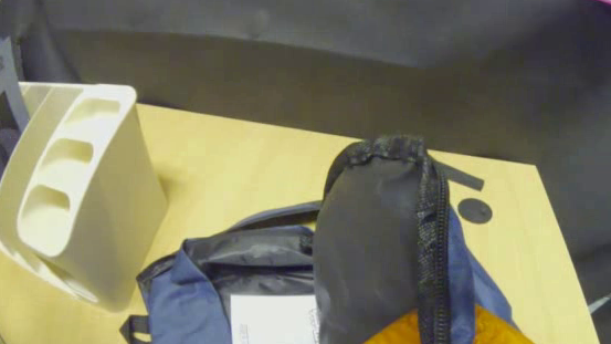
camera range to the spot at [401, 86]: 53.5 cm
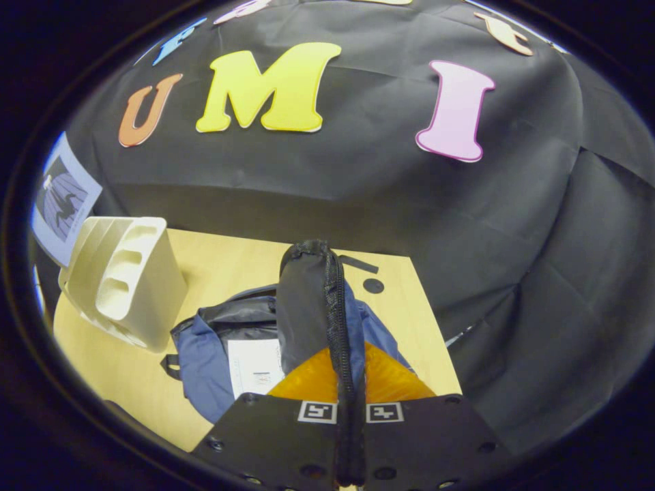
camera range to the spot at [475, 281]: 62.0 cm
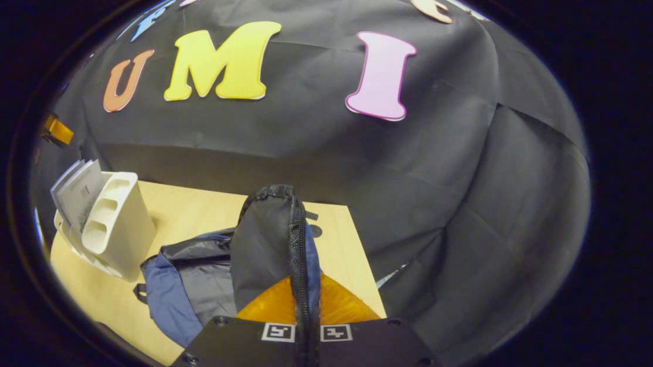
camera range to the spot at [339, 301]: 9.0 cm
